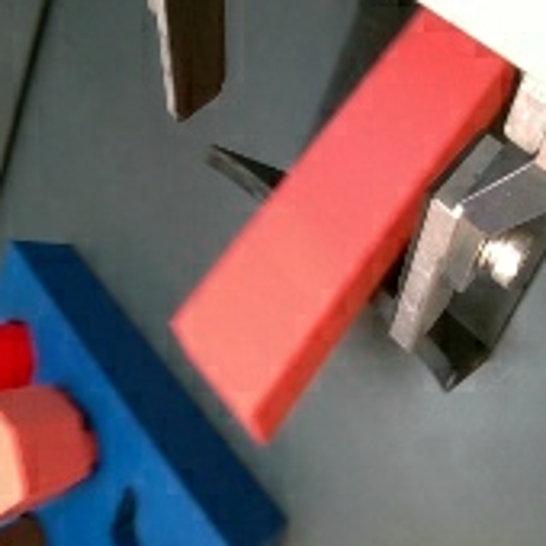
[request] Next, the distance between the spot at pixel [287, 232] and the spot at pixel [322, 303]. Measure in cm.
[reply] 2.4 centimeters
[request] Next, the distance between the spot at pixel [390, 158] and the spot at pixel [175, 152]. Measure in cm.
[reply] 17.9 centimeters
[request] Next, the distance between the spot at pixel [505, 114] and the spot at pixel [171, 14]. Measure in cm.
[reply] 15.4 centimeters
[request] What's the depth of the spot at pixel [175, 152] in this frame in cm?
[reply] 32.6 centimeters or so.
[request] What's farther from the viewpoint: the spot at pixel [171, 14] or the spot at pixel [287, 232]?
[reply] Farther: the spot at pixel [287, 232]
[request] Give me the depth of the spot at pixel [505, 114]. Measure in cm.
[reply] The spot at pixel [505, 114] sits about 22.0 centimeters away.
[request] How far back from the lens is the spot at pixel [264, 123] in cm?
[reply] Close to 29.0 centimeters.
